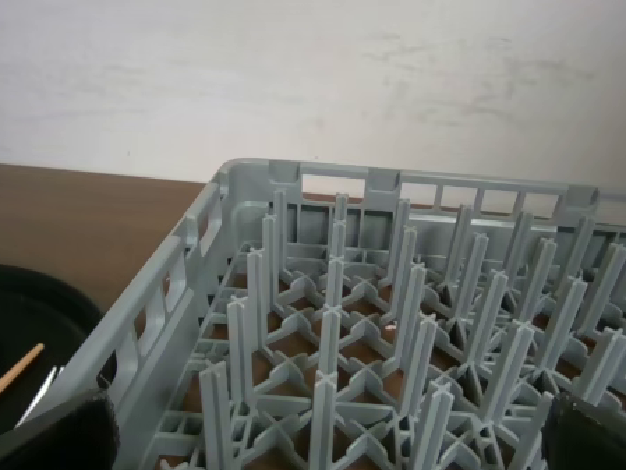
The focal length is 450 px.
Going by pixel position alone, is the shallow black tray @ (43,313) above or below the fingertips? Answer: In the image, the shallow black tray @ (43,313) is above the fingertips.
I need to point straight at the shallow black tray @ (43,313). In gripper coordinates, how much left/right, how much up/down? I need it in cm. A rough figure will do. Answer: Shift 24 centimetres to the left and 13 centimetres down.
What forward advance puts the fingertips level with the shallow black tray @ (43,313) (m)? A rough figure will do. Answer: 0.24 metres in the pointing direction.
